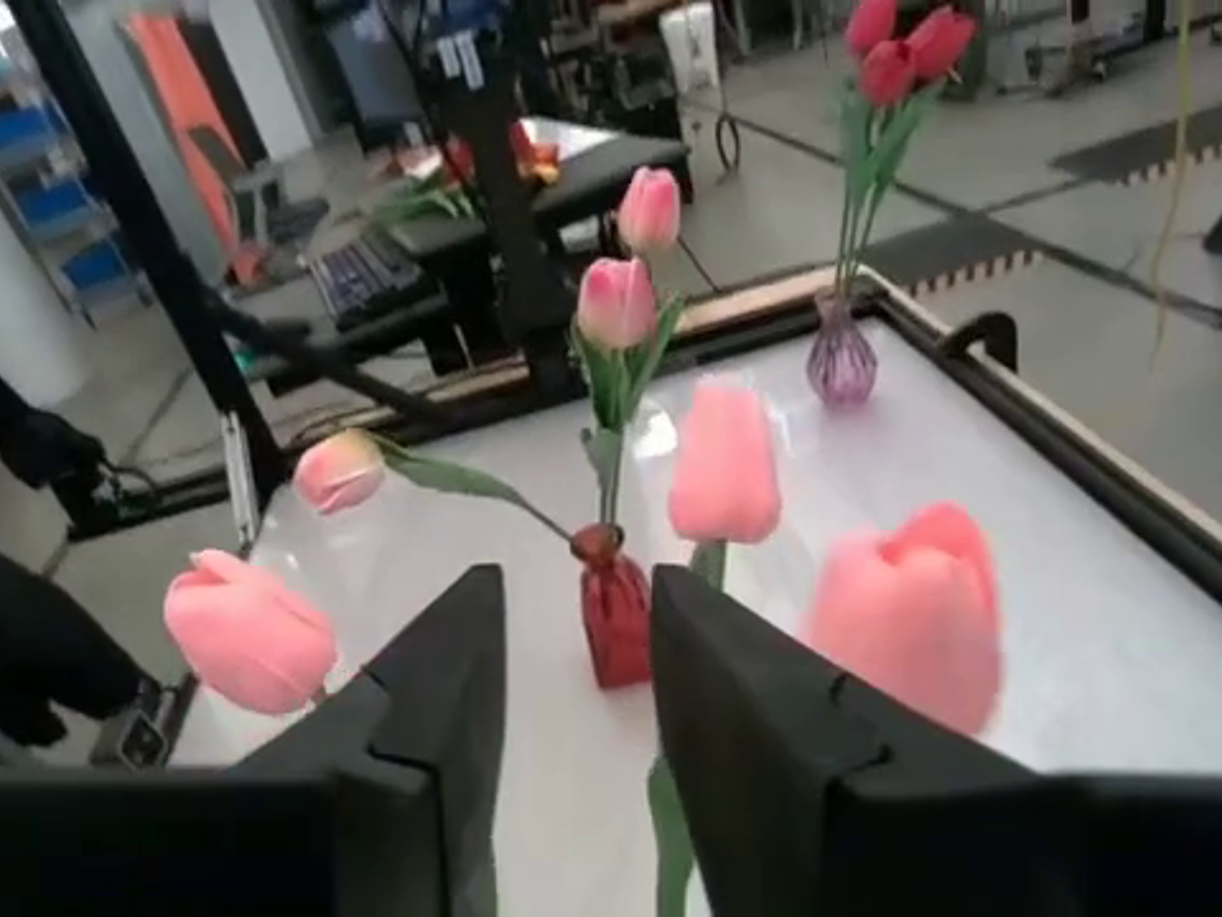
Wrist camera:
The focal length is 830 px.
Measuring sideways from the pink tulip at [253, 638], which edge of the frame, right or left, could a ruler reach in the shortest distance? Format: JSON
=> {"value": "left"}
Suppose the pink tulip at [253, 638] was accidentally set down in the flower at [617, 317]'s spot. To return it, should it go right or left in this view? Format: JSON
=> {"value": "left"}
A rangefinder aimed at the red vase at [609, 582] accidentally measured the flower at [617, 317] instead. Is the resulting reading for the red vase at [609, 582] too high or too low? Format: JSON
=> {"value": "too low"}
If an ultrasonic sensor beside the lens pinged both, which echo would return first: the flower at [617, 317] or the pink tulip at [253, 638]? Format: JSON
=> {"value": "the pink tulip"}
